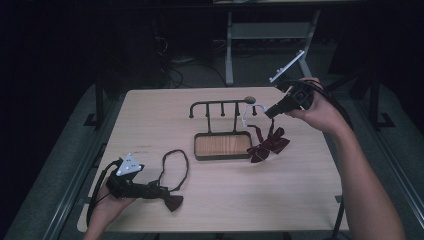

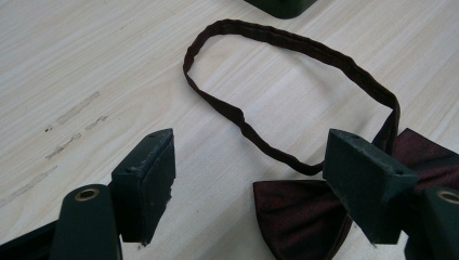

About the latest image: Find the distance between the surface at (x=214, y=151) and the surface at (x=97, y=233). Around 11.4 centimeters
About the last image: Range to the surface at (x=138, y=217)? Around 7.0 centimeters
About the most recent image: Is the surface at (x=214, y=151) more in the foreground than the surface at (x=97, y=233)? No
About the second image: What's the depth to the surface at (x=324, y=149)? Around 15.9 centimeters
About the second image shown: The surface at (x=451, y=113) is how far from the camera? Around 16.1 centimeters
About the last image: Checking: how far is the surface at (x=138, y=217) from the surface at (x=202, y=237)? Around 8.2 centimeters
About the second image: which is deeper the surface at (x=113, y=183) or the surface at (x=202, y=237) The surface at (x=202, y=237)
